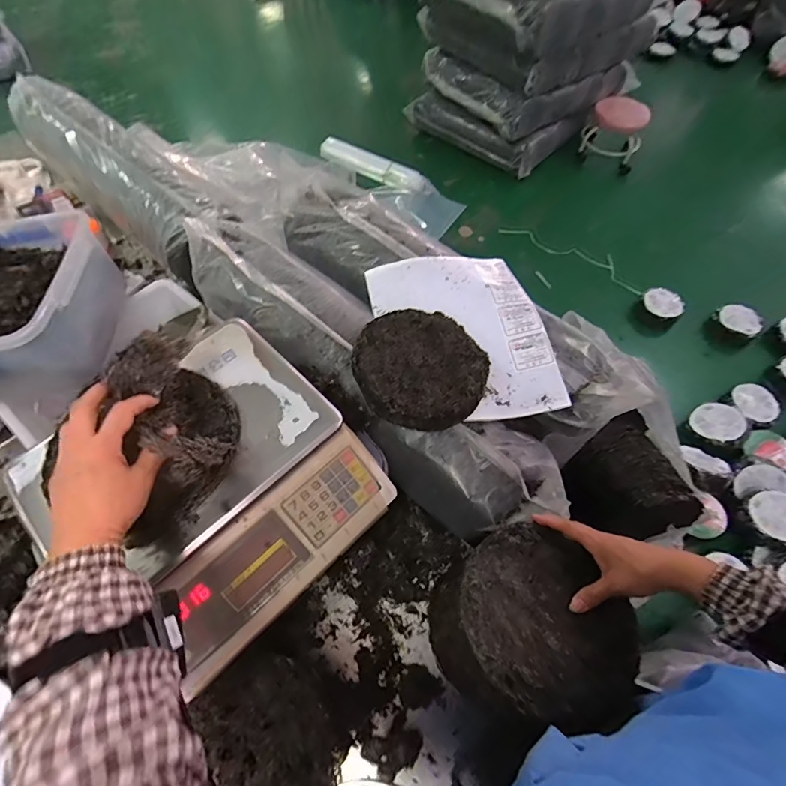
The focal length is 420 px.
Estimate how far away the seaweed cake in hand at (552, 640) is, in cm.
48.0
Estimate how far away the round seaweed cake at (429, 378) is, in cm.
65.1
